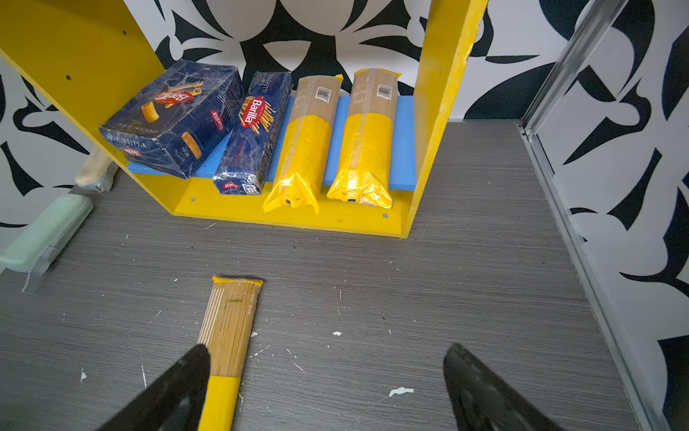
the point at (521, 207) depth estimate: 46.1 cm
depth of the point at (273, 342): 38.3 cm
depth at the point at (63, 204): 53.6 cm
